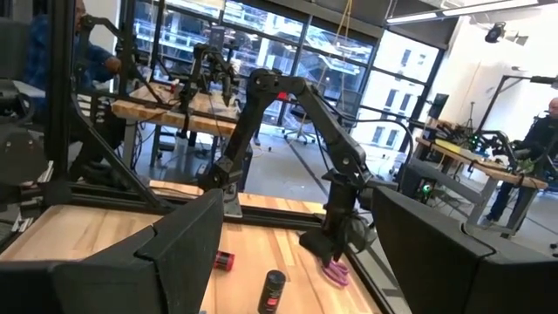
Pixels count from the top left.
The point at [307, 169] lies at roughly 4.06 m from the camera.
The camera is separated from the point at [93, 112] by 1.62 m.
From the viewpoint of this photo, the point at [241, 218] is 0.77 m away.
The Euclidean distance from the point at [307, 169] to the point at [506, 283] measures 4.03 m.
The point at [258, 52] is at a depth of 4.58 m.
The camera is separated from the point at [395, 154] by 4.83 m.
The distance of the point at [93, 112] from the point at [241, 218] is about 1.35 m.
